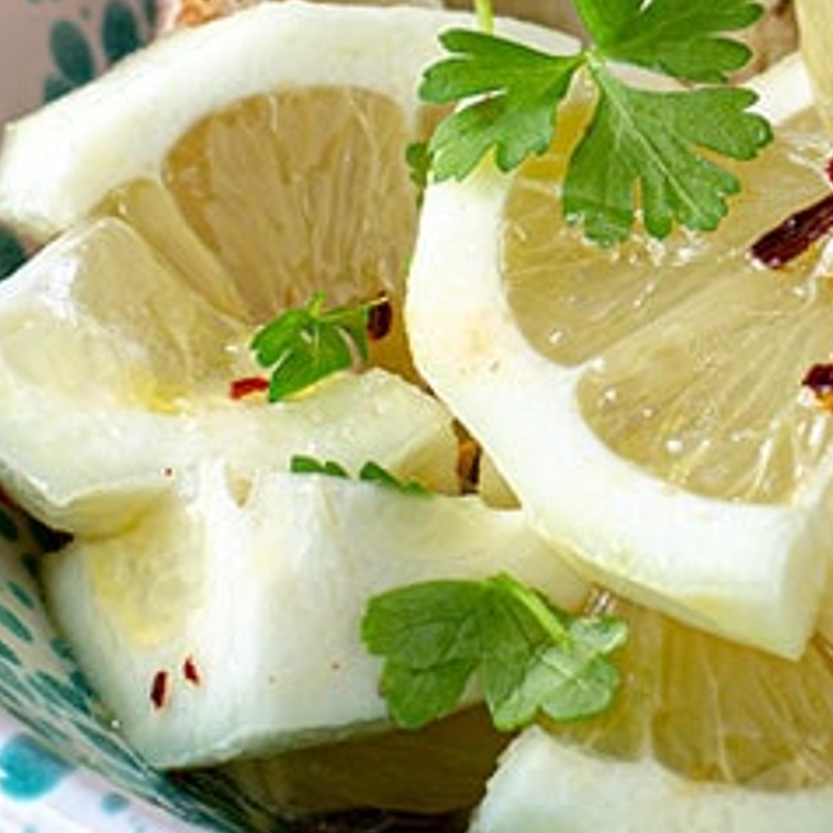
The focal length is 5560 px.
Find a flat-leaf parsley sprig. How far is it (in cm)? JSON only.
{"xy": [628, 110], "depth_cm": 47.0}
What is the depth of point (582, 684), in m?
0.447
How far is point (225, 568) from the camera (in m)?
0.456
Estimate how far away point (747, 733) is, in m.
0.451
